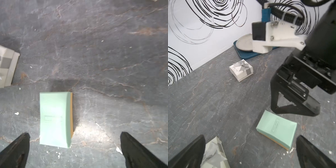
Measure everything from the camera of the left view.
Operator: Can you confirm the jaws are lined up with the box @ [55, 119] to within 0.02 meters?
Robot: no
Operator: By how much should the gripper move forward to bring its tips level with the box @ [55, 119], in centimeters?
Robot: Looks like 4.9 centimeters.
